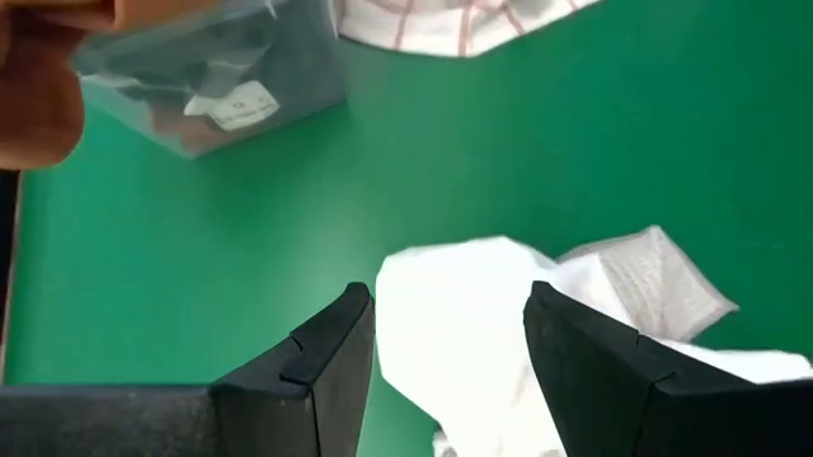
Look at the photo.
- How far to go forward till I'm level with the plaid cloth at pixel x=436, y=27?
- 30.0 cm
- Teleop check: in the wrist view, should I jog up or down to line up with the plaid cloth, and how far?
- Up by 10.2 cm
